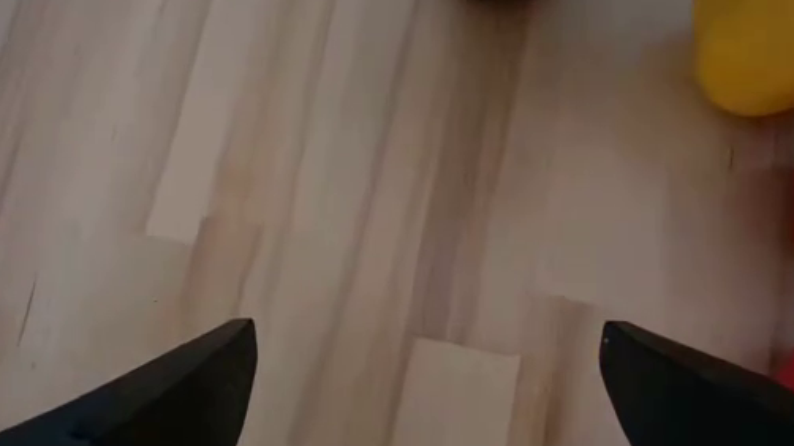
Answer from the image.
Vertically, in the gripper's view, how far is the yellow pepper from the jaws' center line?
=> up 6.9 cm
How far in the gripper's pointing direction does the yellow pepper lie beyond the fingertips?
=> 7.2 cm
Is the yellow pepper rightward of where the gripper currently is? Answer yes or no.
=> yes
